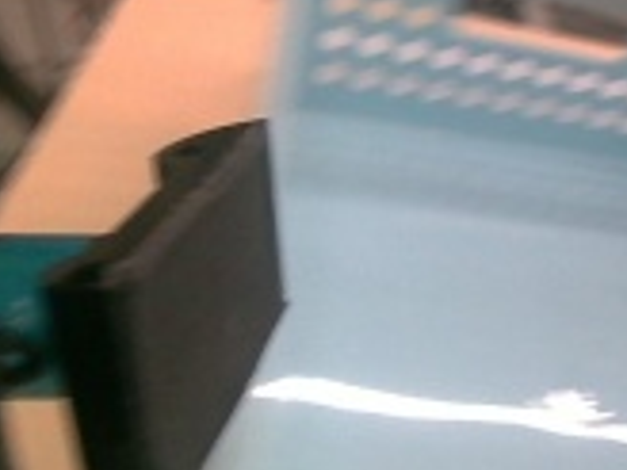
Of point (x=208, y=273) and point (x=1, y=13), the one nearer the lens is point (x=208, y=273).
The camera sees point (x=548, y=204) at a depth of 33.6 cm.
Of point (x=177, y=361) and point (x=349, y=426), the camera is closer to point (x=177, y=361).
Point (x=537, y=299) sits 29.4 cm from the camera.
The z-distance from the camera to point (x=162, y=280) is 7.8 cm.
